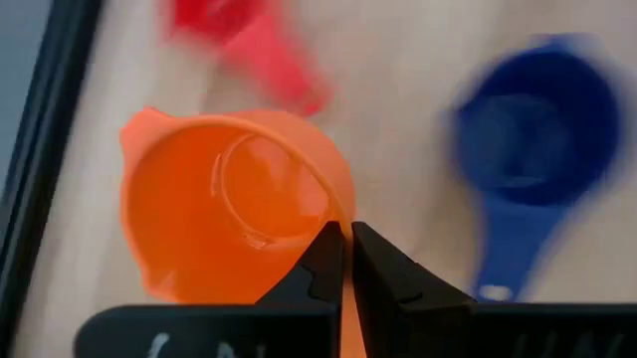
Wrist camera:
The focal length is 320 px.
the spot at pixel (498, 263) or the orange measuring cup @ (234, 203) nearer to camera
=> the orange measuring cup @ (234, 203)
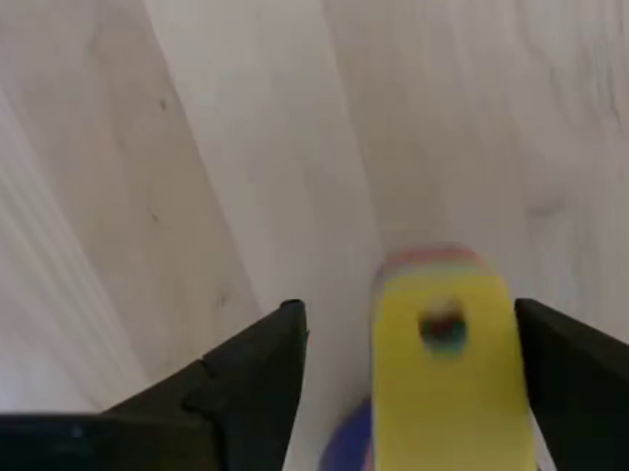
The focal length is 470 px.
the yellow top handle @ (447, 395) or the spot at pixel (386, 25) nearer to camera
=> the yellow top handle @ (447, 395)
